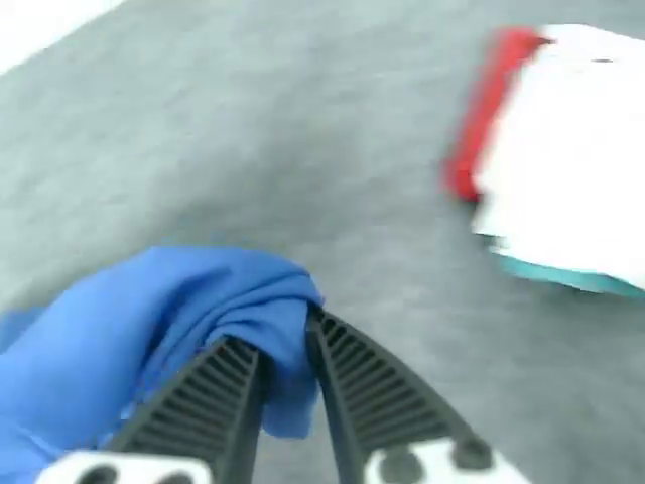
Give me the range from the camera to point 596,140.
A. 37 cm
B. 26 cm
C. 54 cm
D. 18 cm
Answer: B. 26 cm
Give me the range from the camera to point 335,190.
A. 12 cm
B. 32 cm
C. 19 cm
D. 53 cm
Answer: B. 32 cm
Give me the range from the camera to point 590,180.
A. 24 cm
B. 6 cm
C. 3 cm
D. 12 cm
Answer: A. 24 cm
Give me the range from the camera to point 377,239.
A. 45 cm
B. 66 cm
C. 31 cm
Answer: C. 31 cm
Give me the range from the camera to point 372,311.
A. 30 cm
B. 14 cm
C. 7 cm
Answer: A. 30 cm
Give me the range from the camera to point 607,52.
A. 14 cm
B. 28 cm
Answer: B. 28 cm
How far is point 315,176 from where the picture was taken?
A. 32 cm
B. 5 cm
C. 9 cm
D. 17 cm
Answer: A. 32 cm
